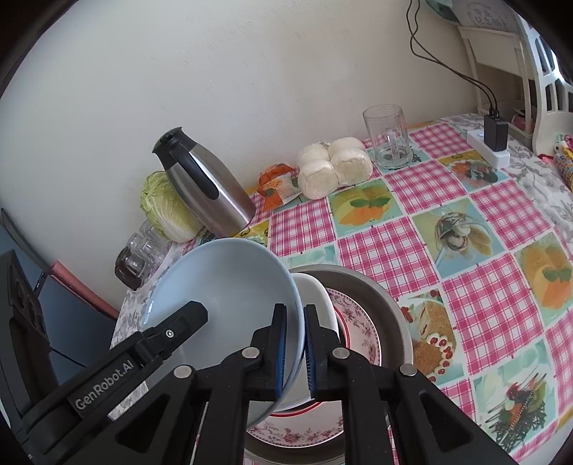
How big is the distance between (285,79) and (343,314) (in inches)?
20.20

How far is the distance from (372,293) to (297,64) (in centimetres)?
51.2

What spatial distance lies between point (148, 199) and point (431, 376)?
61.4 cm

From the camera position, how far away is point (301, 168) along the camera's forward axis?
1.358ft

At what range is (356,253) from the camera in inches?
12.17

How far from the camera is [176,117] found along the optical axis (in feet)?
1.46

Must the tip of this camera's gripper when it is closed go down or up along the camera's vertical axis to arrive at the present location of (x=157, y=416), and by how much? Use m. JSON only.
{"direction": "down", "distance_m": 0.017}

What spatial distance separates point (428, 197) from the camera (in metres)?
0.30

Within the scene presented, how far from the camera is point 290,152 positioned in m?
0.55

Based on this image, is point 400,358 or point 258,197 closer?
point 400,358

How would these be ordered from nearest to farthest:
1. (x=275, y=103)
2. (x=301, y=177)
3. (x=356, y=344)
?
1. (x=356, y=344)
2. (x=301, y=177)
3. (x=275, y=103)

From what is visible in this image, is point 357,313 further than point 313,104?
No

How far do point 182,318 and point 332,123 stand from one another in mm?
553

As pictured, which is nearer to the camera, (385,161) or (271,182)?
(385,161)

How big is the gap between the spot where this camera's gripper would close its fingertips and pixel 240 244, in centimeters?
5.4

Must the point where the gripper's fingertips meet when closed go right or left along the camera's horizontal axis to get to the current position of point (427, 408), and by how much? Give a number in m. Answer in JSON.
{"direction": "right", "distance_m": 0.044}

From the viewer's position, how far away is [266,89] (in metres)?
0.42

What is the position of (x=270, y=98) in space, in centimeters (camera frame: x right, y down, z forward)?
(-4.8, -37.4, 43.7)

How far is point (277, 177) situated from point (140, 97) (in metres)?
0.46

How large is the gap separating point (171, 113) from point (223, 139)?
0.17m

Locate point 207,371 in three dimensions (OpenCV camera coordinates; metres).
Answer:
(-0.032, 0.045, 0.071)

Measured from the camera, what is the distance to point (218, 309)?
6.05 inches

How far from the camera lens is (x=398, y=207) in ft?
1.04

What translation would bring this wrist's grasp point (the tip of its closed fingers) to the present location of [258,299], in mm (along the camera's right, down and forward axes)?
(-22, -6, 12)

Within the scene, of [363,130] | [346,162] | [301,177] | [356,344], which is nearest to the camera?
[356,344]

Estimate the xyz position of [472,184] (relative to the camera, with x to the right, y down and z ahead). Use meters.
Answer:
(0.308, -0.115, 0.263)

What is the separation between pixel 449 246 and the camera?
24.1 cm
